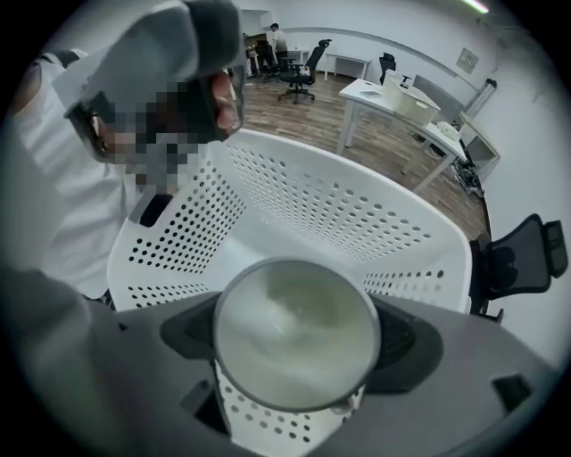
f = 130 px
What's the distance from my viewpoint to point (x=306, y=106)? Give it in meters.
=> 1.76
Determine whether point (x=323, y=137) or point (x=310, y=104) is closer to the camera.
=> point (x=323, y=137)
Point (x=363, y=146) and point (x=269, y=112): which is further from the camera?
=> point (x=269, y=112)
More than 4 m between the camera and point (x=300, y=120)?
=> No
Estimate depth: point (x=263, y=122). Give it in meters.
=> 1.68
